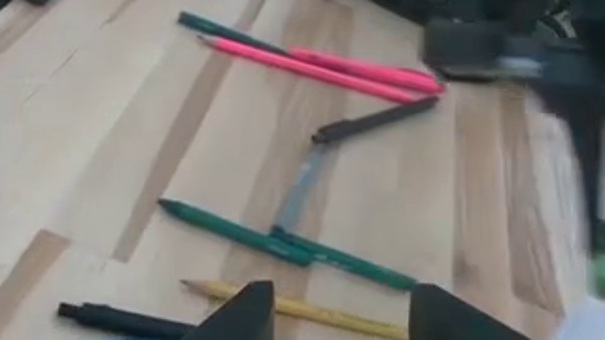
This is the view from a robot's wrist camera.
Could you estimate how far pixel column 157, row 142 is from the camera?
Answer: roughly 0.357 m
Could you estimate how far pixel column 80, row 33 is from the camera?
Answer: roughly 0.396 m
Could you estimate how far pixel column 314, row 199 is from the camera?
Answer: roughly 0.376 m
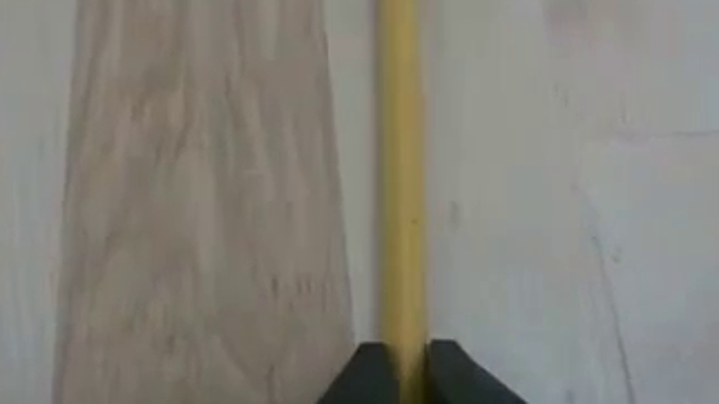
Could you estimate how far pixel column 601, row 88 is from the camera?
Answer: roughly 0.121 m
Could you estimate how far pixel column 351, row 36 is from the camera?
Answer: roughly 0.120 m
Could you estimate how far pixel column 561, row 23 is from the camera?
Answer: roughly 0.126 m
